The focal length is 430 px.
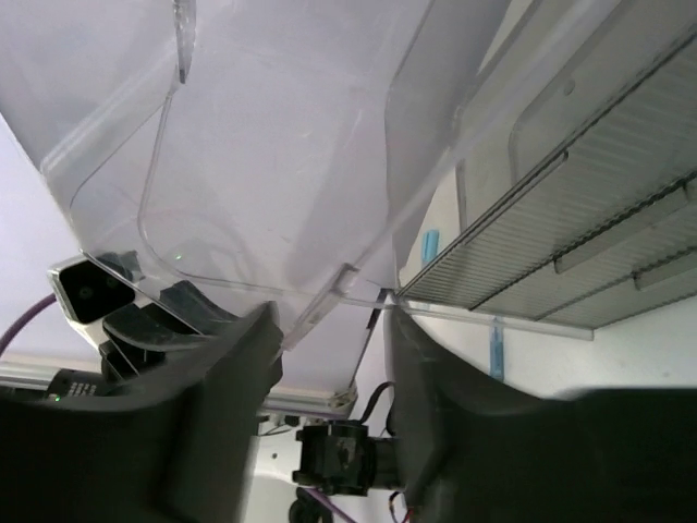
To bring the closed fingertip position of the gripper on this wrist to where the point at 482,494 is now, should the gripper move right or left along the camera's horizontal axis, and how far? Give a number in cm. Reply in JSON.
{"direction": "right", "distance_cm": 2.5}

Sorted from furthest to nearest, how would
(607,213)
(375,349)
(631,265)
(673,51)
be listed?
(375,349) > (631,265) > (607,213) > (673,51)

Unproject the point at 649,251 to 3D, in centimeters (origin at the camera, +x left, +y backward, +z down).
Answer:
(-15.4, -21.6, -0.9)

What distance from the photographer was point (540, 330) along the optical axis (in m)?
0.37

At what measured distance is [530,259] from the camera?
23.5 cm

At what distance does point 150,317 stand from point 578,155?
248 millimetres

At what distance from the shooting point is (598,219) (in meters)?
0.20

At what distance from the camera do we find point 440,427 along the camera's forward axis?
69 millimetres

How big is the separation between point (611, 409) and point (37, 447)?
0.05 m

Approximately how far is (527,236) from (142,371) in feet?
0.78

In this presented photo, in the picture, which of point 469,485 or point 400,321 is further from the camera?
point 400,321

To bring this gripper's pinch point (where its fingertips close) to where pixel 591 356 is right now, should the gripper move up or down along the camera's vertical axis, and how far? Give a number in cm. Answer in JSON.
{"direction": "down", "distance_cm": 4.9}

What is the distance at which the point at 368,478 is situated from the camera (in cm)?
51.1

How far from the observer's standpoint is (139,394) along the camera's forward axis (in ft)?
0.23

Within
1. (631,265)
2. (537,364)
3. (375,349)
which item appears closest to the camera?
(631,265)

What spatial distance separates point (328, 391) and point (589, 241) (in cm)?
79.2

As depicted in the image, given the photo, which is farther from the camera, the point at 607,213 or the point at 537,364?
the point at 537,364

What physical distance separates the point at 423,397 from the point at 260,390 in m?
0.06

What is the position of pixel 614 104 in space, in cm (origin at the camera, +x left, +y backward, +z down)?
(-9.1, -14.4, -5.6)

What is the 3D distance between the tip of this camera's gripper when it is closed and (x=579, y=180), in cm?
11.9

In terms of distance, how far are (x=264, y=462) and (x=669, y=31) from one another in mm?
539

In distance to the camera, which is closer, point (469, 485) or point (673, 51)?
point (469, 485)

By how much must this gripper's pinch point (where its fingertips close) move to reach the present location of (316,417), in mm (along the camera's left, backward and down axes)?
(62, -740, 296)

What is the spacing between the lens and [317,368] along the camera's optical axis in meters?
0.89

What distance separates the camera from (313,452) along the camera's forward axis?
1.651 ft

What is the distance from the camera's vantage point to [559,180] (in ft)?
0.58

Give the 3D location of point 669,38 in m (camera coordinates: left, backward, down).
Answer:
(-0.095, -0.125, -0.068)
